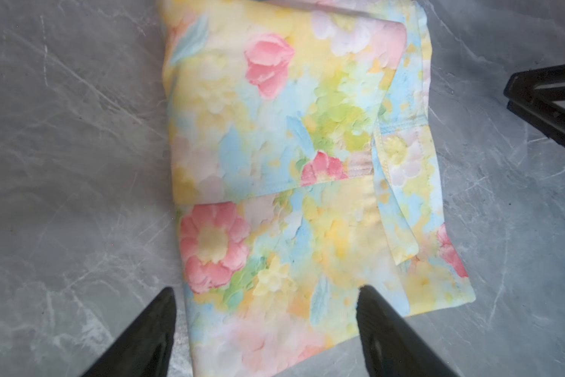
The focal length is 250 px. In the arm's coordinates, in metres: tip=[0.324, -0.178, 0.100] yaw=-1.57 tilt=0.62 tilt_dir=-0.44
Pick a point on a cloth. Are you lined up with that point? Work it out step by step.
Cloth: pixel (306, 172)
Going straight down, the gripper lands at: (241, 256)
Offset right in the image ≈ 0.044 m
Offset up in the image ≈ 0.047 m
Image right, in the arm's axes = (cos(yaw), sin(yaw)) = (cos(-1.57), sin(-1.57)) = (0.001, -1.000)
Image up, in the arm's axes = (-sin(yaw), cos(yaw)) = (1.000, 0.001)
Move = offset right × image right + offset up × image up = 0.044 × (0.001, -1.000) + 0.047 × (1.000, 0.001) = (0.047, -0.044) m
New position = tip + move = (0.324, -0.178) + (0.047, -0.044) = (0.371, -0.222) m
Length of the move = √(0.047² + (-0.044)²) = 0.064 m
Lined up (within 0.02 m)? 0.064 ≥ 0.02, so no
